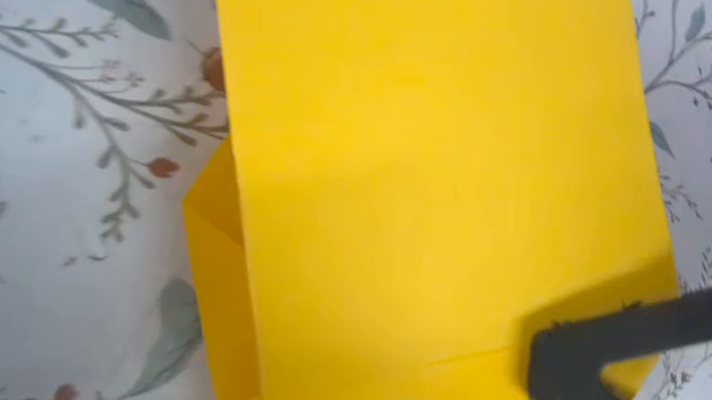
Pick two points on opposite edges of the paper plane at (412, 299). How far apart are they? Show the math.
True span ≈ 11.7 cm
Endpoints: (212, 331), (674, 259)
Span in the image = √((674 − 212)² + (331 − 259)²) = 468 px
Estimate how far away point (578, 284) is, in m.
0.142
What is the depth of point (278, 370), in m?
0.112
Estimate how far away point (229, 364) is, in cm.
14.1
